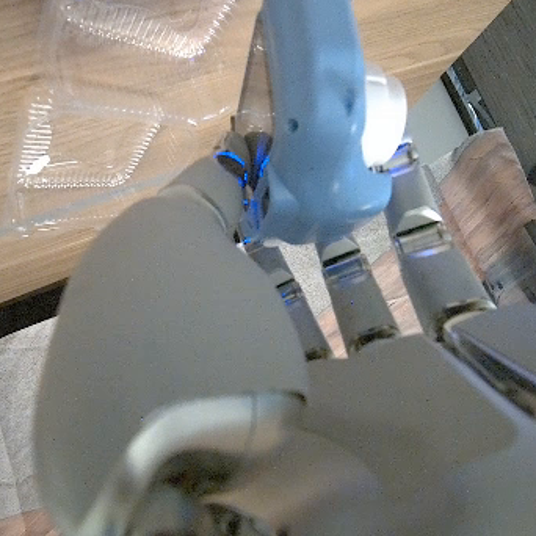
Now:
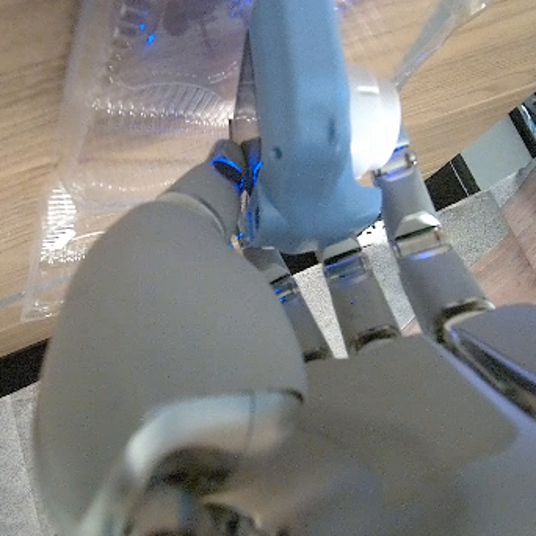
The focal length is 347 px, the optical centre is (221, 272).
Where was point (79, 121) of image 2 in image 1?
[56, 34]
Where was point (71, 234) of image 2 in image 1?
[45, 160]
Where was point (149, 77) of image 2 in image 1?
out of view
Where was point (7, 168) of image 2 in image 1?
out of view
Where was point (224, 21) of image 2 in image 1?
out of view
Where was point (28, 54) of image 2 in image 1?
out of view
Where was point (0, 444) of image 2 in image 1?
out of view
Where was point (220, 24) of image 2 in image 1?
out of view
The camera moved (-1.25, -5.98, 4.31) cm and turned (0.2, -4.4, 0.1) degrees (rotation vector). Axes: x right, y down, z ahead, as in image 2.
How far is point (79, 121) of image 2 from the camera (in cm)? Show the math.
In image 1: (56, 34)
Lens distortion: small, but non-square pixels can throw off triangulation
Estimated depth ≈ 16.7 cm
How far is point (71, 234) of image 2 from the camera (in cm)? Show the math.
In image 1: (45, 160)
Lens distortion: small, but non-square pixels can throw off triangulation
Estimated depth ≈ 25.8 cm
